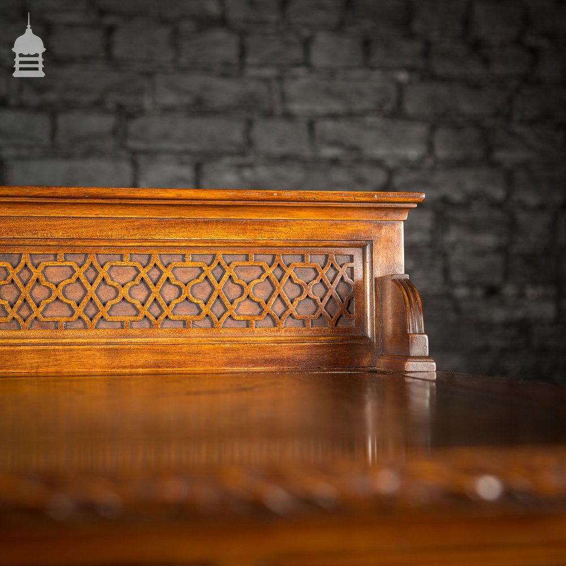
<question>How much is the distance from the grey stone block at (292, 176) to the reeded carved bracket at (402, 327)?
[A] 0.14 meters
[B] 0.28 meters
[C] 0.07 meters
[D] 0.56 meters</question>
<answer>[D] 0.56 meters</answer>
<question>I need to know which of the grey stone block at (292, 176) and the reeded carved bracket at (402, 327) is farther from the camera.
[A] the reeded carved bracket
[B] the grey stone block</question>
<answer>[B] the grey stone block</answer>
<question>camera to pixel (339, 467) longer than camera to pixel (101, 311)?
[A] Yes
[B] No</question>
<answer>[B] No</answer>
